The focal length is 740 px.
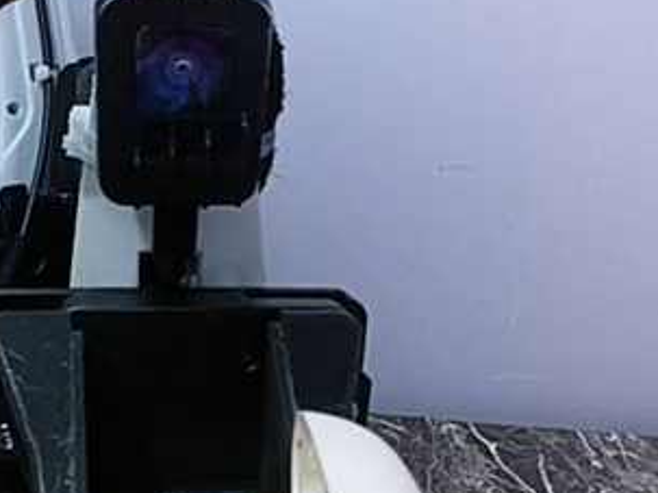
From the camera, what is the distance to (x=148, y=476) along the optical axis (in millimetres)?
171

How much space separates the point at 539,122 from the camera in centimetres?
65.0

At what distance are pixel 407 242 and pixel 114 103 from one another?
1.720ft

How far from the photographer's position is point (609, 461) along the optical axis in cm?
62.9

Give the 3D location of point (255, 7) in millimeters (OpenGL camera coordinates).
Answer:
(-14, 48, -145)

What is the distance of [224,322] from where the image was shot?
0.551 feet

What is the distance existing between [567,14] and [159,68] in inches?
22.46

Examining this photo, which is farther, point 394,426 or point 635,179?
point 635,179

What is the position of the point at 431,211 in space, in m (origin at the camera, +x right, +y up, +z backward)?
(0.090, 0.031, -0.655)

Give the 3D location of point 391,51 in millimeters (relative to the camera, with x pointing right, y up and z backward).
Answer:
(55, 163, -611)

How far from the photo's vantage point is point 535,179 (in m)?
0.664

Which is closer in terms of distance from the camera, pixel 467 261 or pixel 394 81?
pixel 394 81

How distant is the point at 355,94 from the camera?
615 mm

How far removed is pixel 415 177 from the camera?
2.110ft

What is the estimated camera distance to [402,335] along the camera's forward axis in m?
0.682

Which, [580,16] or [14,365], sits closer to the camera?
[14,365]

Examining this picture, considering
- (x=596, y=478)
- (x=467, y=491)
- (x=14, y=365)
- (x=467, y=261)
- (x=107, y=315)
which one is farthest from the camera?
(x=467, y=261)

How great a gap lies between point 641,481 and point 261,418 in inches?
21.55

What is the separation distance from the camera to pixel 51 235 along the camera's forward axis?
270 millimetres

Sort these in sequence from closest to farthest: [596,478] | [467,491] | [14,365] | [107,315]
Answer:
[14,365] < [107,315] < [467,491] < [596,478]

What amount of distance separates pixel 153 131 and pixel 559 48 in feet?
1.850

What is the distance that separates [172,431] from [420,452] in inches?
17.25

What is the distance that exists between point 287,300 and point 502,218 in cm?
51.9
